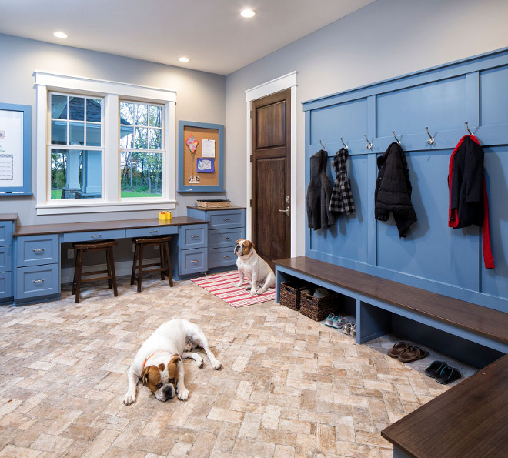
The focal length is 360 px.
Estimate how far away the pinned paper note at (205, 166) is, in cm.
547.9
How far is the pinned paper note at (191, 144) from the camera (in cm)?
531.2
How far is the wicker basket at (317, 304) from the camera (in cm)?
334.6
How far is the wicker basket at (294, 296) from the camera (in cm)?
364.1
